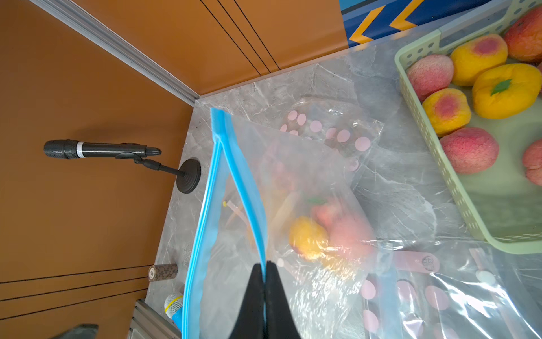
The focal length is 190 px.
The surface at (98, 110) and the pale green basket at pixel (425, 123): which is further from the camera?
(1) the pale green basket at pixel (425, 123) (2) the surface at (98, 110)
(2) the surface at (98, 110)
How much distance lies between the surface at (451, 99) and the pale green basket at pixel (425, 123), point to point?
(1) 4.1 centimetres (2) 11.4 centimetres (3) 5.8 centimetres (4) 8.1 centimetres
(3) 5.8 centimetres
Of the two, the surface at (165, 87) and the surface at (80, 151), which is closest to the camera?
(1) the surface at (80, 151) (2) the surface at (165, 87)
(1) the surface at (80, 151)
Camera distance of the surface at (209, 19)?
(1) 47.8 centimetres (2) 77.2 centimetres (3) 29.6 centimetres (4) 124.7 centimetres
(1) 47.8 centimetres
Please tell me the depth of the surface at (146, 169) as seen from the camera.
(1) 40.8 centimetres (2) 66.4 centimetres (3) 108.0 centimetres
(2) 66.4 centimetres
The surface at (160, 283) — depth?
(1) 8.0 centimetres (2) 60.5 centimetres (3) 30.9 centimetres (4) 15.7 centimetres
(2) 60.5 centimetres
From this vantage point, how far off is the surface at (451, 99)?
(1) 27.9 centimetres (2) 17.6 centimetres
(1) 27.9 centimetres
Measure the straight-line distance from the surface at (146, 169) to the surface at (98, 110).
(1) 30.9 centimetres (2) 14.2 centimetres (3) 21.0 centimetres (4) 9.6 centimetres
(3) 21.0 centimetres
